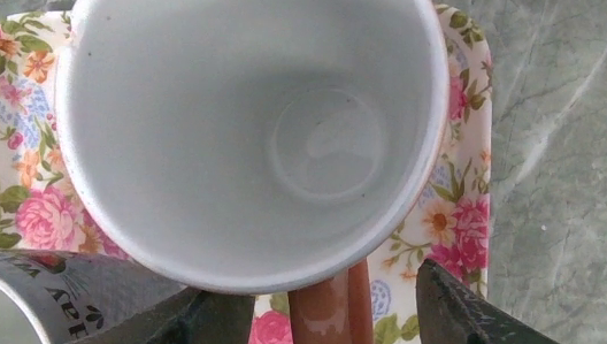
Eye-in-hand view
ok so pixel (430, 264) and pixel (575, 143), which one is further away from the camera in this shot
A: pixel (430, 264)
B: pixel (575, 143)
B
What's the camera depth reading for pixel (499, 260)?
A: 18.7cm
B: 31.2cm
A
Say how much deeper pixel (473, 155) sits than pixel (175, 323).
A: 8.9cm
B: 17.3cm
A
